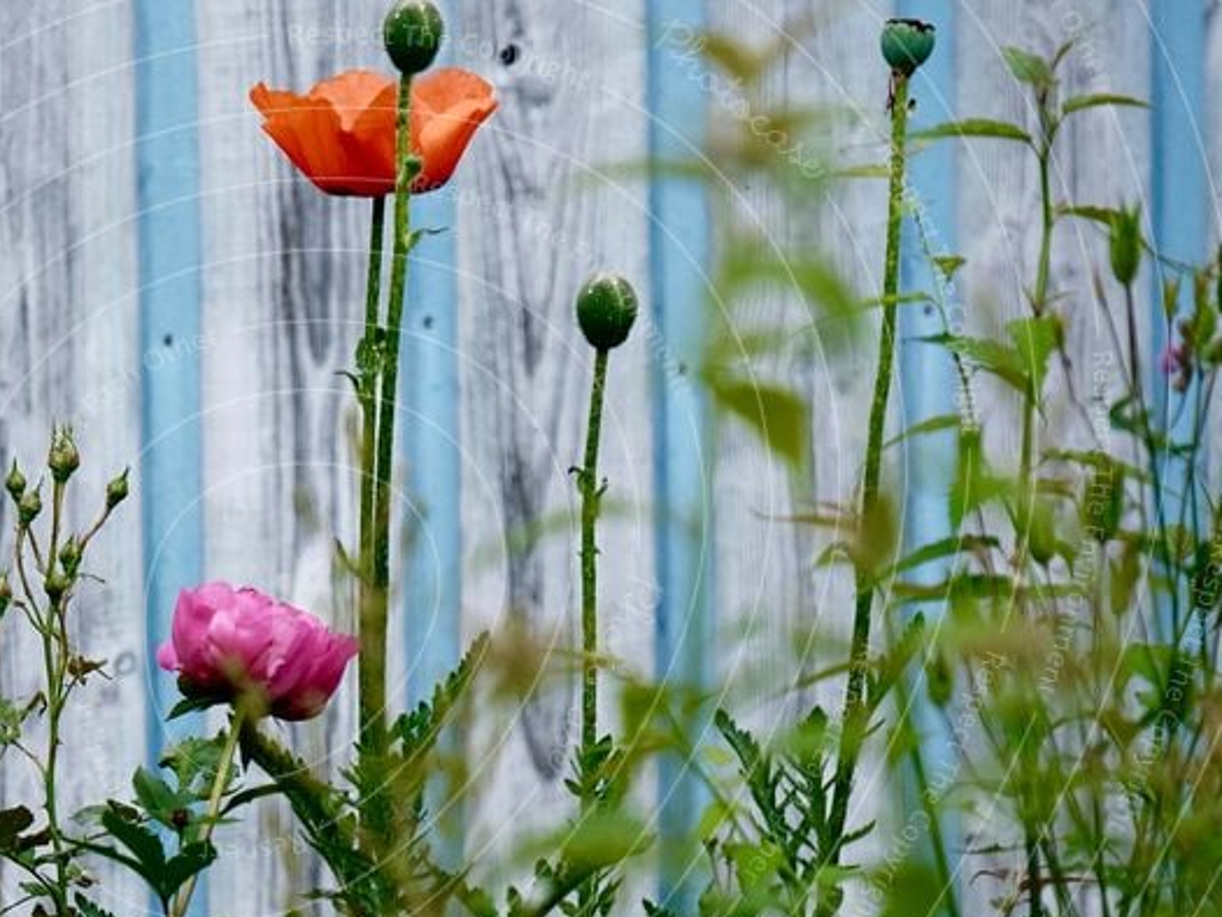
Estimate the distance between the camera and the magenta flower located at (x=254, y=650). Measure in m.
roughly 1.43 metres
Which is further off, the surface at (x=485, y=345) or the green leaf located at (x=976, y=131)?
the surface at (x=485, y=345)
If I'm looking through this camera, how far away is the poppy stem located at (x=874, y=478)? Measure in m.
roughly 1.42 metres
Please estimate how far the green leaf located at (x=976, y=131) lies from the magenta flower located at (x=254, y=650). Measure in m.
roughly 0.43 metres
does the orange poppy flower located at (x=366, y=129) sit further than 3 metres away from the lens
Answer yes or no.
no
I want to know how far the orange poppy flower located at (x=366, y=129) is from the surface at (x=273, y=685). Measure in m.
roughly 0.30 metres
